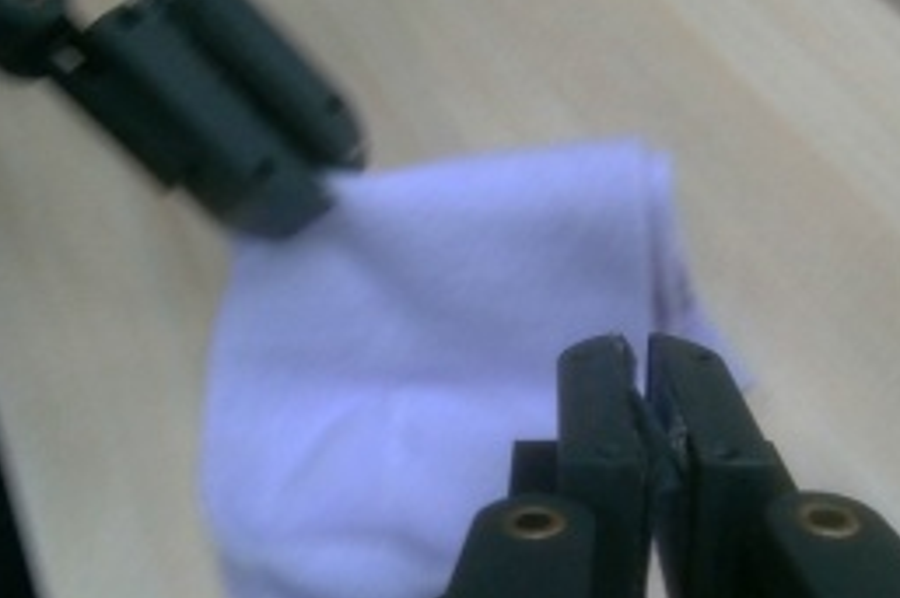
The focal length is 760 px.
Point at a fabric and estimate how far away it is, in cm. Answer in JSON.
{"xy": [400, 319], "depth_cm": 13.3}
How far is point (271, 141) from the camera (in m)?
0.118
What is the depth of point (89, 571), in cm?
14.3
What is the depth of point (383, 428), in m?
0.136
